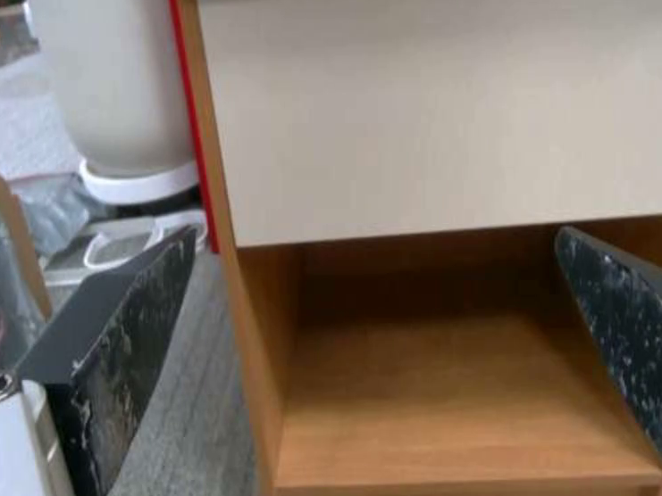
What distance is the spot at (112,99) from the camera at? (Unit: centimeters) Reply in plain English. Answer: Relative to the camera, the spot at (112,99) sits at a depth of 87.9 centimeters.
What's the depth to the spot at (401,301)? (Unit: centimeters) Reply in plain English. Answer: The spot at (401,301) sits 62.2 centimeters from the camera.
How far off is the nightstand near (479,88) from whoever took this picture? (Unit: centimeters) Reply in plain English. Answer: The nightstand near (479,88) is at a depth of 27.2 centimeters.
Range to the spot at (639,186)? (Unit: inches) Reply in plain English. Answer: The spot at (639,186) is at a depth of 11.6 inches.
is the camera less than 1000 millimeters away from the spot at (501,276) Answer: Yes.
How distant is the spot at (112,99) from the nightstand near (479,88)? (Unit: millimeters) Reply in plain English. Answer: The Euclidean distance from the nightstand near (479,88) to the spot at (112,99) measures 824 millimeters.
